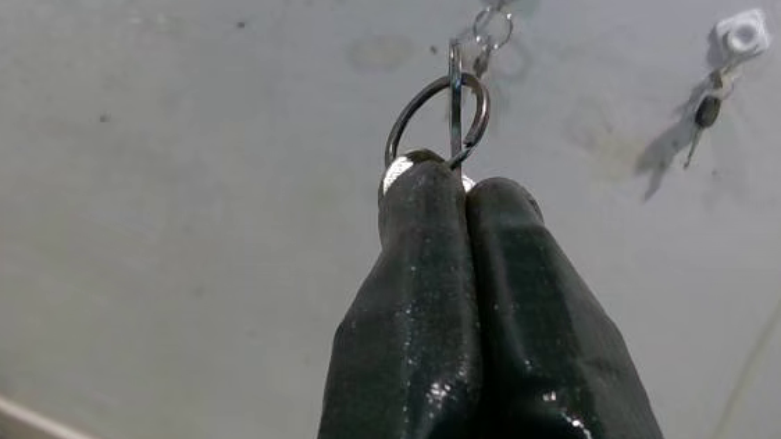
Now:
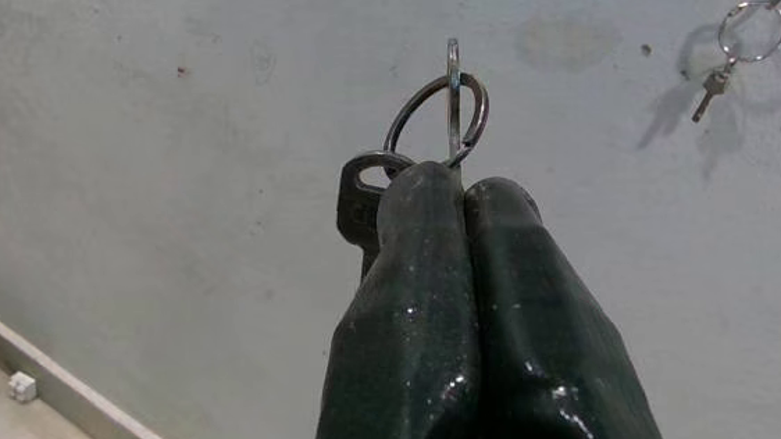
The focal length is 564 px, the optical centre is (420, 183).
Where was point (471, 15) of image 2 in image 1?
[315, 43]
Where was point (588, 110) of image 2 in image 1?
[405, 98]
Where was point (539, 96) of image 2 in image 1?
[371, 94]
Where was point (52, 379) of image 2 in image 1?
[11, 421]
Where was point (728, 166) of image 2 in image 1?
[503, 121]
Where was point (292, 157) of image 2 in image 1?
[201, 172]
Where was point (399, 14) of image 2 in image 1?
[264, 50]
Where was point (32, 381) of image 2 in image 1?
out of view
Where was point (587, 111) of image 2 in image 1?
[405, 99]
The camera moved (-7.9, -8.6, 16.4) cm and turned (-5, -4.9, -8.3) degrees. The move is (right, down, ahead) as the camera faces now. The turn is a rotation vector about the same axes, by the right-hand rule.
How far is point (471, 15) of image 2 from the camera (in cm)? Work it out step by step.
Same point in image 1: (315, 43)
Lens distortion: small
Without the rotation = (315, 43) rotated by (5, 4.9, 8.3) degrees = (387, -19)
Disparity in x = 387 - 471 = -84 px
Pixels from centre = 387 - 420 = -33 px
Depth = (focal length * move right - pixels from centre * move ahead) / disparity = (564 * (-7.9) - (-33) * 16.4) / (-84) = (-4455.6 - (-541.2)) / (-84) = -3914.4 / (-84) = 46.6 cm
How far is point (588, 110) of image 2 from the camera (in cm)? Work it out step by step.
Same point in image 1: (405, 98)
Lens distortion: small
Without the rotation = (405, 98) rotated by (5, 4.9, 8.3) degrees = (470, 49)
Disparity in x = 470 - 588 = -118 px
Pixels from centre = 470 - 420 = 50 px
Depth = (focal length * move right - pixels from centre * move ahead) / disparity = (564 * (-7.9) - 50 * 16.4) / (-118) = (-4455.6 - 820) / (-118) = -5275.6 / (-118) = 44.7 cm
